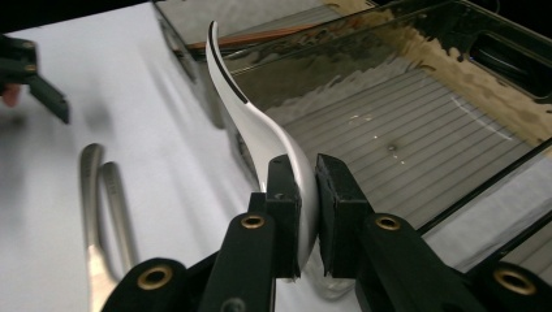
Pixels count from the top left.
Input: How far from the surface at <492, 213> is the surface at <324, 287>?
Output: 14.7 cm
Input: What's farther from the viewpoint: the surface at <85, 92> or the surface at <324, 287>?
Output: The surface at <85, 92>
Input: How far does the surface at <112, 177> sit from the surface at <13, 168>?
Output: 9.5 cm
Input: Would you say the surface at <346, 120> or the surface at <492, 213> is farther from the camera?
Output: The surface at <346, 120>
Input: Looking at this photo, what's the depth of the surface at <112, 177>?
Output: 23.8 cm
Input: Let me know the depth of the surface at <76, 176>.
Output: 24.3 cm
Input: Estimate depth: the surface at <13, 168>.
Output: 24.9 cm
